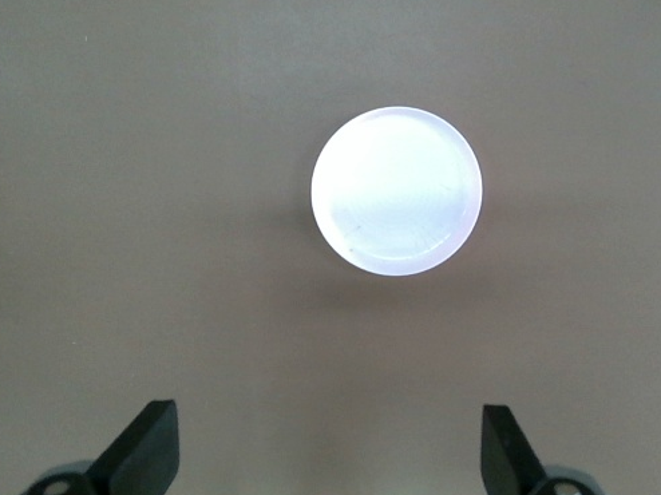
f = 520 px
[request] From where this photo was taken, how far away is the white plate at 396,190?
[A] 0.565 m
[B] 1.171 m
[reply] A
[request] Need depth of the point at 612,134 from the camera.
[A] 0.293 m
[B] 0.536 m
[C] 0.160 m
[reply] B
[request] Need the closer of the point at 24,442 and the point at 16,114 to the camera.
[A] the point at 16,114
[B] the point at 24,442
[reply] A
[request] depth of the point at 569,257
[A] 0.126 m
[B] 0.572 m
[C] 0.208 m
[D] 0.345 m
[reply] B
